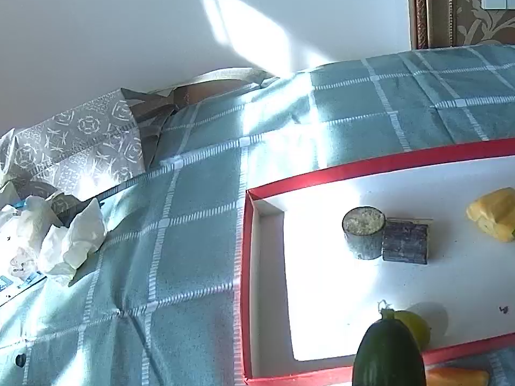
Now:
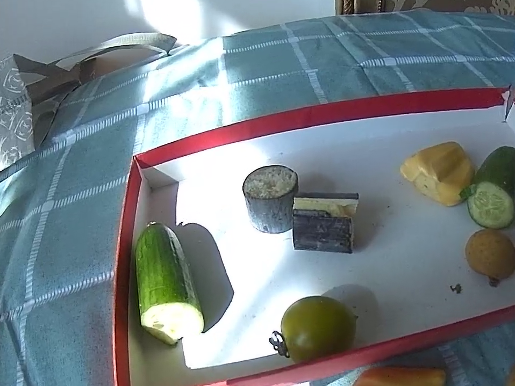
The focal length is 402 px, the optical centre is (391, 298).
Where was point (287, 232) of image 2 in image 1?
[377, 259]
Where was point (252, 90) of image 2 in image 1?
[341, 130]
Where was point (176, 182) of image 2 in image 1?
[282, 212]
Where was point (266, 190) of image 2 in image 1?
[361, 228]
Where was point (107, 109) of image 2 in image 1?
[210, 138]
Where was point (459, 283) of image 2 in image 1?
[507, 305]
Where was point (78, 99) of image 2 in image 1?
[179, 125]
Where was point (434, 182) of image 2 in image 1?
[492, 223]
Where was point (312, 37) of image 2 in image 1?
[391, 75]
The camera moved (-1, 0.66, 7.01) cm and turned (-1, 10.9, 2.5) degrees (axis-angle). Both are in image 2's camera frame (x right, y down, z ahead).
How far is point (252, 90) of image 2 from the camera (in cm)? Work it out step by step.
Match in image 1: (341, 130)
Lens distortion: too large to triangulate
Depth by eye ~ 34.1 cm
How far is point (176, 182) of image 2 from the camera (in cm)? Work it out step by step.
Match in image 1: (282, 212)
Lens distortion: too large to triangulate
Depth by eye ~ 26.2 cm
